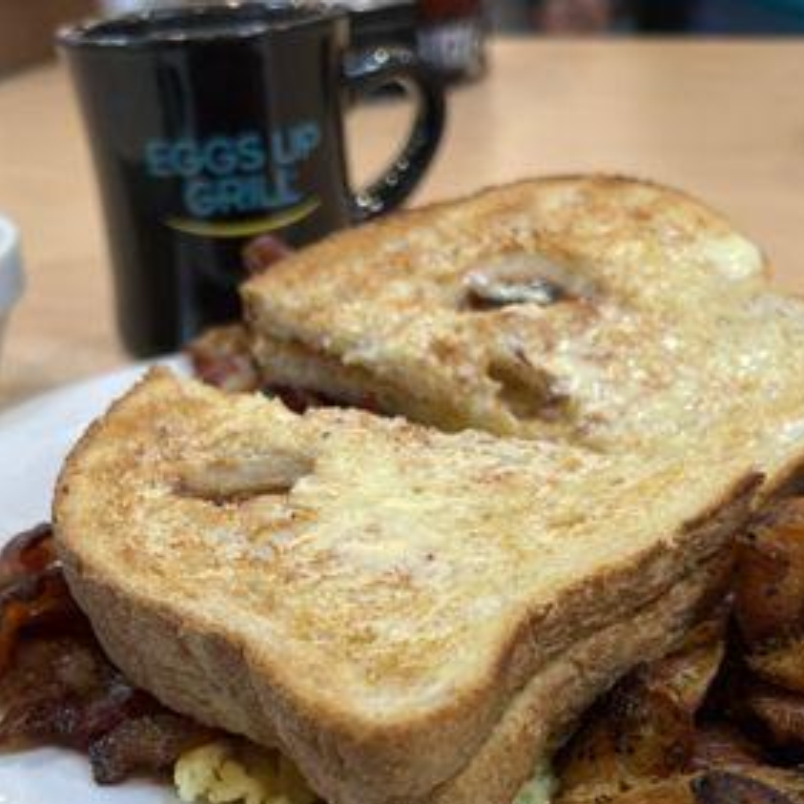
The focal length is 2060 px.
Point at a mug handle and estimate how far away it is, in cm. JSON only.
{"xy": [419, 133], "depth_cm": 57.4}
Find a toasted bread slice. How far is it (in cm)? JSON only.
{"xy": [381, 587], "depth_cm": 37.3}
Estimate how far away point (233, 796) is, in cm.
35.5
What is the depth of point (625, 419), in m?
0.422
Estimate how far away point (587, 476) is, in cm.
40.4
